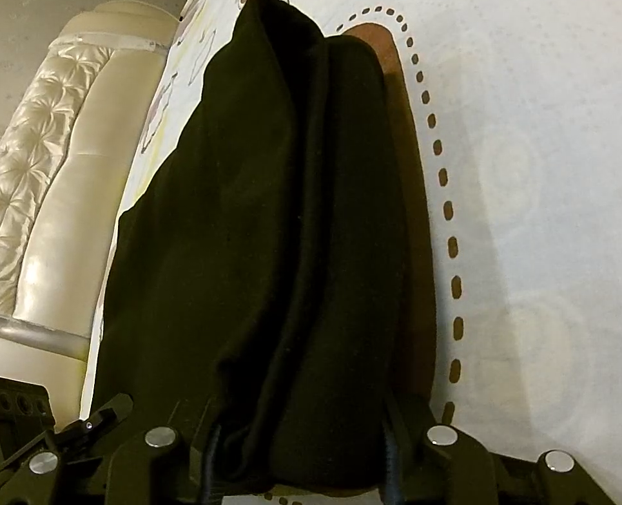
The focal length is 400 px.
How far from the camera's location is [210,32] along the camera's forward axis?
689 mm

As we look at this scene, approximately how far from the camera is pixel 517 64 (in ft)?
0.319

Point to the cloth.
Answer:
(249,244)

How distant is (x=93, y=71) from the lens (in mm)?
1297

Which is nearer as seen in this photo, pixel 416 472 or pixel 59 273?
pixel 416 472

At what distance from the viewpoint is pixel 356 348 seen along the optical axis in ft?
0.316

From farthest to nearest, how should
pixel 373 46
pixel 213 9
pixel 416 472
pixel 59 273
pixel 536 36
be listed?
pixel 59 273
pixel 213 9
pixel 373 46
pixel 536 36
pixel 416 472

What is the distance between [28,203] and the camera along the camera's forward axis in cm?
104.4

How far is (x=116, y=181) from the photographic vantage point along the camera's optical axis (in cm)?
116.3

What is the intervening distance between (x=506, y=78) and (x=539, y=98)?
16 mm

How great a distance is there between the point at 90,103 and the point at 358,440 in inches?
60.90

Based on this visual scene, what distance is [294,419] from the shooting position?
3.66 inches

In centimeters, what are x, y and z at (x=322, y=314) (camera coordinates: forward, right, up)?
(10.3, 0.3, -1.6)

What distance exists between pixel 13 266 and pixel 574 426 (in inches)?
51.50

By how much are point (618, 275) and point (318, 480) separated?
0.273ft

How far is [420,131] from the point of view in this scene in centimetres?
13.0

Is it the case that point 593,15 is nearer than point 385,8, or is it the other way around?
point 593,15

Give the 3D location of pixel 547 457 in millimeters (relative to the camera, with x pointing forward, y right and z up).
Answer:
(64, 50, -43)
